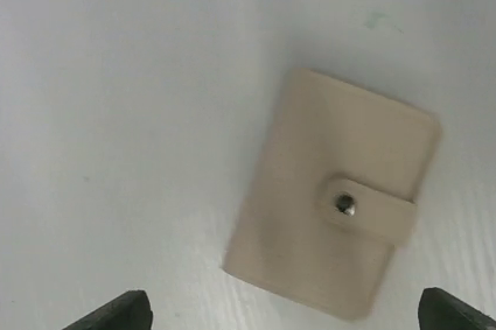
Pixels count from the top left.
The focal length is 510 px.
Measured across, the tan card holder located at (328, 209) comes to 8.0 cm.
